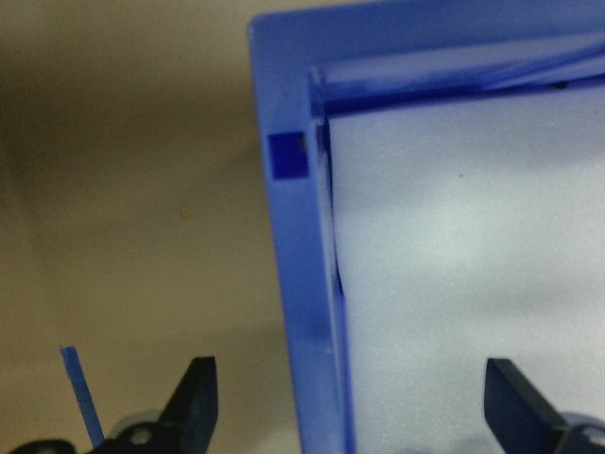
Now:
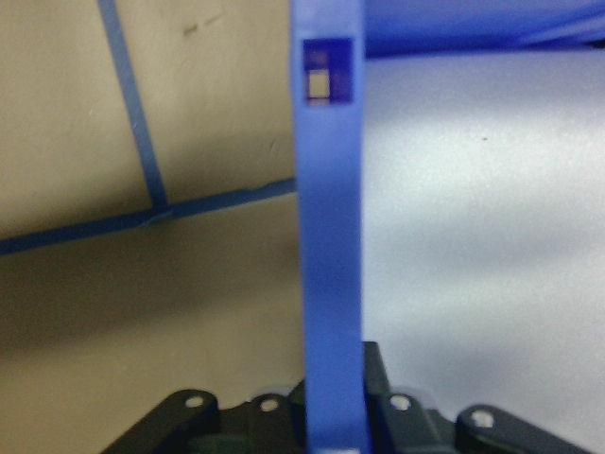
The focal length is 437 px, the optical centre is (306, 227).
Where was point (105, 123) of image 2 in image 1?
out of view
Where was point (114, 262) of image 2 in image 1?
out of view
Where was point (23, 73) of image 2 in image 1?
out of view
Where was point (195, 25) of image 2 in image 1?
out of view
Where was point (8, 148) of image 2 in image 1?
out of view
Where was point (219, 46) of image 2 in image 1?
out of view
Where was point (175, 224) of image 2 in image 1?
out of view
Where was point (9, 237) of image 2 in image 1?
out of view
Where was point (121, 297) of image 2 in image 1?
out of view
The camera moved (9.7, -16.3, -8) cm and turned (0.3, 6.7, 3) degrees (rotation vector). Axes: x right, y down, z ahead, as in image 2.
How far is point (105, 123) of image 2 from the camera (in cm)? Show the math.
In image 1: out of view, so can't triangulate
Depth by eye ~ 27.0 cm
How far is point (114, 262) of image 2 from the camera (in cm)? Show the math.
In image 1: out of view, so can't triangulate
Depth by eye ~ 28.8 cm
